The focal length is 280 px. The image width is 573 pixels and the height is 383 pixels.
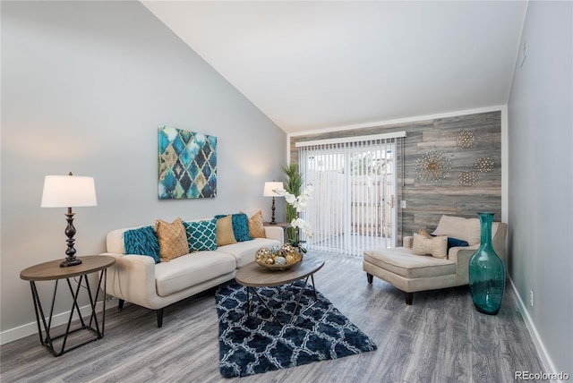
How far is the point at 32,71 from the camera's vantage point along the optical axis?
2.53 meters

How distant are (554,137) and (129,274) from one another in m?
3.44

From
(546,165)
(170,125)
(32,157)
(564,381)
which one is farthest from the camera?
(170,125)

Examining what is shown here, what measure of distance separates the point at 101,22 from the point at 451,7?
3.55 meters

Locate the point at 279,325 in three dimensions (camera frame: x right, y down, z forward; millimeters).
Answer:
(-62, 1229, 2611)

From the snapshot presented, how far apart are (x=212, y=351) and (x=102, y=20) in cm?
346

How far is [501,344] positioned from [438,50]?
3.00 meters

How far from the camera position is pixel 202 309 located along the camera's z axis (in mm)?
3033

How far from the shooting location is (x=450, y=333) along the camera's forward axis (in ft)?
8.05

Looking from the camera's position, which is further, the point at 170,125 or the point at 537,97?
the point at 170,125

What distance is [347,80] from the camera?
13.5 ft

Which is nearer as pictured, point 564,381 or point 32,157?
point 564,381

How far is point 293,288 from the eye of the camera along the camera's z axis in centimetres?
356

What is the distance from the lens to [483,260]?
280cm

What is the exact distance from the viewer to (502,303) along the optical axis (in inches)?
120

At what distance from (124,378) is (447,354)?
2303mm

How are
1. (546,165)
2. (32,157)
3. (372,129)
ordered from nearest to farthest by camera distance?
1. (546,165)
2. (32,157)
3. (372,129)

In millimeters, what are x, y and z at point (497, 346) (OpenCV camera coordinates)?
(1653, 1218, 2229)

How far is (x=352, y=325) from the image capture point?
2582mm

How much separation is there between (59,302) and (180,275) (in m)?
1.15

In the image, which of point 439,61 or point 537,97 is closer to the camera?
point 537,97

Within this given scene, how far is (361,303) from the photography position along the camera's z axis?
310 centimetres

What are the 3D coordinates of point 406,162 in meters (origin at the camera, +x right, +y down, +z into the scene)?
(1.99, -0.48, 4.69)
